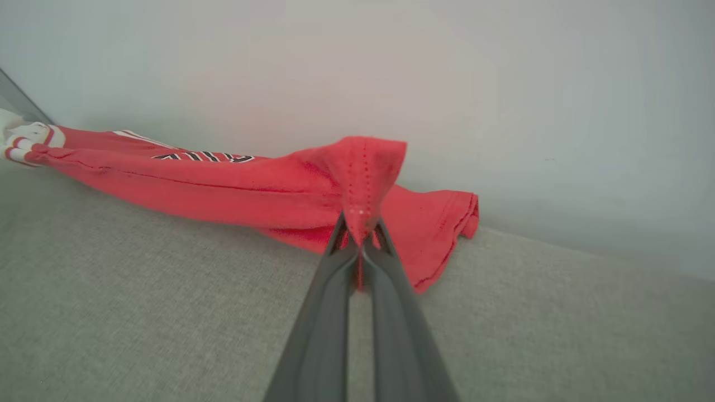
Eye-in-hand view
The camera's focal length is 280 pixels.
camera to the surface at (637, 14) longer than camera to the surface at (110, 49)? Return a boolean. false
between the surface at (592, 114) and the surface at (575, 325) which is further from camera the surface at (592, 114)
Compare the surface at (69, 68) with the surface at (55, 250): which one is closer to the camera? the surface at (55, 250)
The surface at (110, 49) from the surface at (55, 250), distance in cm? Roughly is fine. ~30 centimetres
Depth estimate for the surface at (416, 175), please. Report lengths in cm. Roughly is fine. ~35 centimetres
